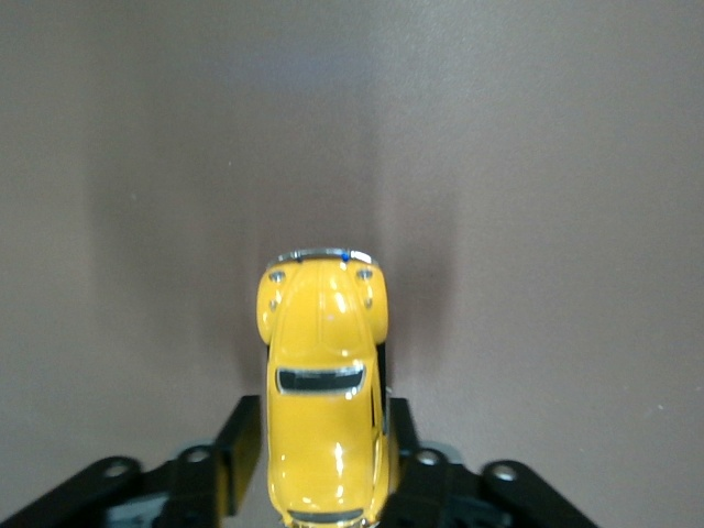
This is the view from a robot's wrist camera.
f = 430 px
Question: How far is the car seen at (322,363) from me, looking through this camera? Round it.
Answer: It's about 14 cm away.

